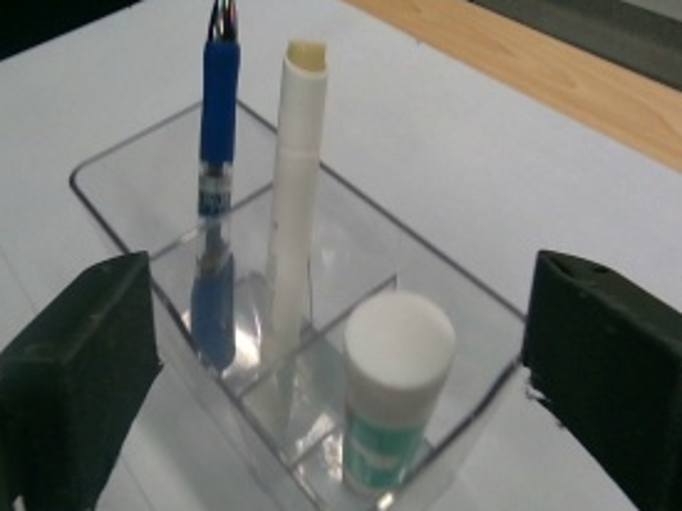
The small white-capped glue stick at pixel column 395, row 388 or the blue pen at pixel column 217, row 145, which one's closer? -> That would be the small white-capped glue stick.
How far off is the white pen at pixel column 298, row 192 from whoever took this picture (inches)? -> It's about 6.0 in away.
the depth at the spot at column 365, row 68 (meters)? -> Approximately 0.364 m.
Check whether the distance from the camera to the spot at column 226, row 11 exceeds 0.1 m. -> yes
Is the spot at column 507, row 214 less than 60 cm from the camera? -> yes
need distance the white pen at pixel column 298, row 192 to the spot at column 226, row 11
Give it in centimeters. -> It's about 6.2 cm.
